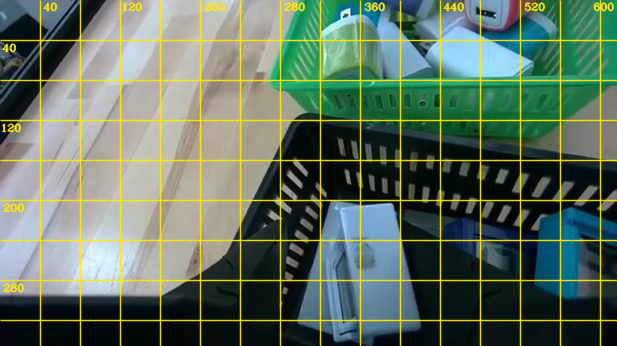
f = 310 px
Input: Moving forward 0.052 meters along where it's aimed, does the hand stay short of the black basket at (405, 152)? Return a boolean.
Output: false
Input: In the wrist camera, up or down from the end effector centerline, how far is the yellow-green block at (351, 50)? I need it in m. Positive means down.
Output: -0.061
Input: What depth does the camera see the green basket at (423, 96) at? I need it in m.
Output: 0.143
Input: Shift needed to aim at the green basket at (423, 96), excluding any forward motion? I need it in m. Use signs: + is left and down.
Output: -0.041, -0.041
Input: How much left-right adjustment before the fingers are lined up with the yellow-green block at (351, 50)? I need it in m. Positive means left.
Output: -0.009
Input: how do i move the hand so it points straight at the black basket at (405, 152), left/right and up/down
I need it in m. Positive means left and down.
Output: -0.030, -0.019
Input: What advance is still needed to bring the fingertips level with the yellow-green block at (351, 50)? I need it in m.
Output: 0.065
